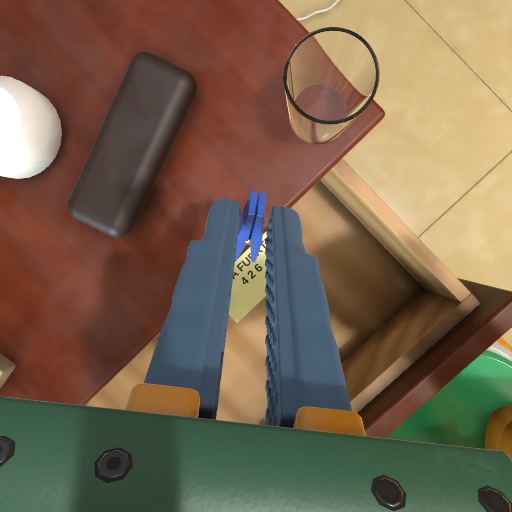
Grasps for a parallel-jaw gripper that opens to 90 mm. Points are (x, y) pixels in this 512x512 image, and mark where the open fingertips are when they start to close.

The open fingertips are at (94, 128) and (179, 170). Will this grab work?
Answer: Yes

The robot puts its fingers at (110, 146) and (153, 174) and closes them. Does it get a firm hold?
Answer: No

